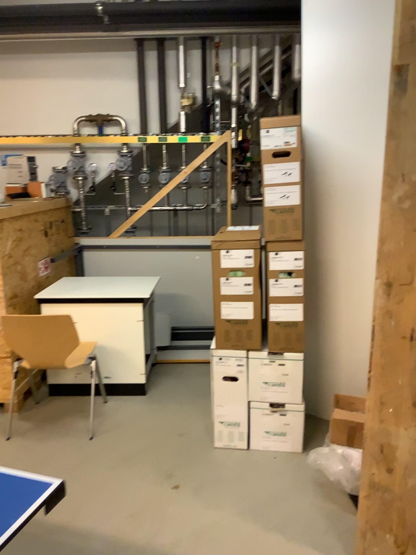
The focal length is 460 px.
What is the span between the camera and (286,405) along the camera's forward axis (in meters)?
2.59

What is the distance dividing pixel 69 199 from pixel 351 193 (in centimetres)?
305

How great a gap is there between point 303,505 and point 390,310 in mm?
1151

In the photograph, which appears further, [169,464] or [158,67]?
[158,67]

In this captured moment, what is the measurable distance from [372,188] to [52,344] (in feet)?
6.57

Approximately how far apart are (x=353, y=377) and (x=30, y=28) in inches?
144

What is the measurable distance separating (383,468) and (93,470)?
1.53 metres

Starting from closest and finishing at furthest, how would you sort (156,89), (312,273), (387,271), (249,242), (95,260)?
(387,271) → (249,242) → (312,273) → (95,260) → (156,89)

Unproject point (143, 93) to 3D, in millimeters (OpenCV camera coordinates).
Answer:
(-653, -1814, 4688)

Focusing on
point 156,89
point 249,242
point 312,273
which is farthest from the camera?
point 156,89

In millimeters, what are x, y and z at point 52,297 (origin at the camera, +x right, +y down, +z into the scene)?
(-1099, 181, 3260)

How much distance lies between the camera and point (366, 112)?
2373mm

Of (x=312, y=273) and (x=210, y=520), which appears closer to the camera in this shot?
(x=210, y=520)

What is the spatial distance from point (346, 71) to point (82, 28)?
259cm

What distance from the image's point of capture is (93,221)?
492cm

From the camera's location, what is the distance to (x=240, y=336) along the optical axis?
8.33ft

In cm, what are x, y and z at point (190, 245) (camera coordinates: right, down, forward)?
(-15, -25, 430)

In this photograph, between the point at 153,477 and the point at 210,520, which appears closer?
the point at 210,520

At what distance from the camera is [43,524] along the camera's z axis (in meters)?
2.12

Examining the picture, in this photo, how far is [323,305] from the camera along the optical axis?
2.79 meters

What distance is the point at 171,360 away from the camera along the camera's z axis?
400 cm

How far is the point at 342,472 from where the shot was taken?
2295 mm

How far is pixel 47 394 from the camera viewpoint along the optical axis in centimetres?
335
